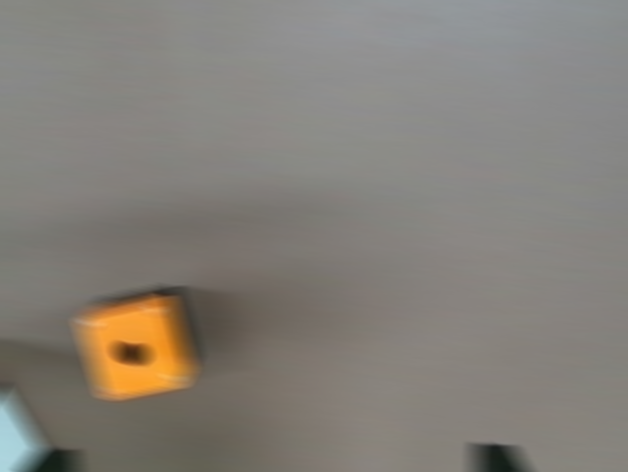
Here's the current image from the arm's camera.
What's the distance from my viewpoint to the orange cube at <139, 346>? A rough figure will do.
~609 millimeters
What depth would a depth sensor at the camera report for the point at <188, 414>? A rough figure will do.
~681 millimeters
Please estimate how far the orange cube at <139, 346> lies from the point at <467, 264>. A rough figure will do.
~309 millimeters
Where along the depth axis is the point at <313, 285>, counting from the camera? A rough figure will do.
~647 millimeters
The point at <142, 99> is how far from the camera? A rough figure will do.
~614 millimeters
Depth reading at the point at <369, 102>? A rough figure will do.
~607 millimeters
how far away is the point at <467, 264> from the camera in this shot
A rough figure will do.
~637 millimeters
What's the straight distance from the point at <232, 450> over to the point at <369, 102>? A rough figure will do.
~368 millimeters
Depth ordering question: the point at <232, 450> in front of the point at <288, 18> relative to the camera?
Nope
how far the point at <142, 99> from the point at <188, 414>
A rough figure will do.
~311 millimeters
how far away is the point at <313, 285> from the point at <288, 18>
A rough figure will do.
~246 millimeters
